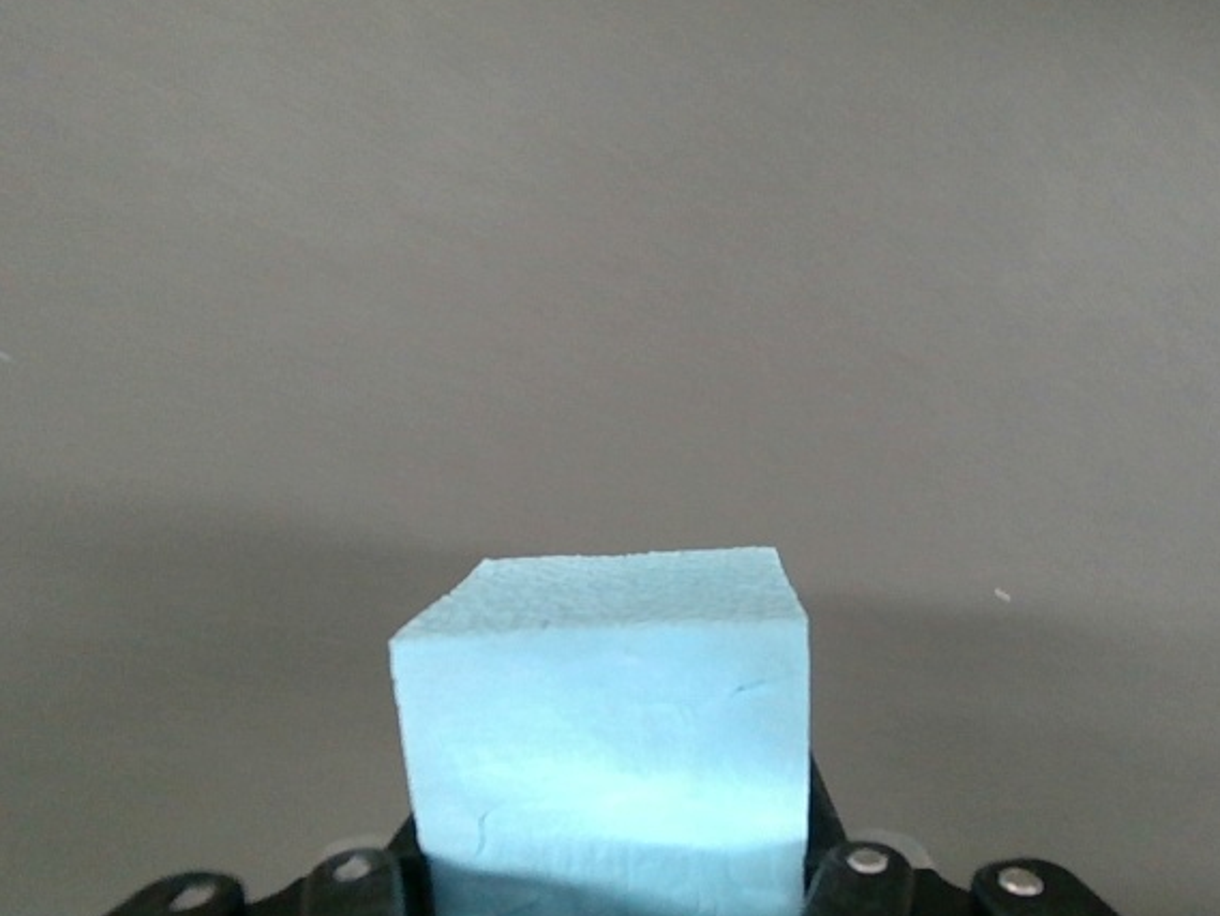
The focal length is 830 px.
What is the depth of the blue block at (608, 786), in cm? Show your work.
Physical size: about 5.6 cm
Edges: (412, 795), (806, 778)
Size in the image = sqrt((806 - 412)^2 + (795 - 778)^2) = 394 px
Depth = focal length * physical size / size in the image = 830 * 5.6 / 394 = 11.8 cm
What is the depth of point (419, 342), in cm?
33.5
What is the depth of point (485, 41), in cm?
31.5
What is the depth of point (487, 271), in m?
0.330
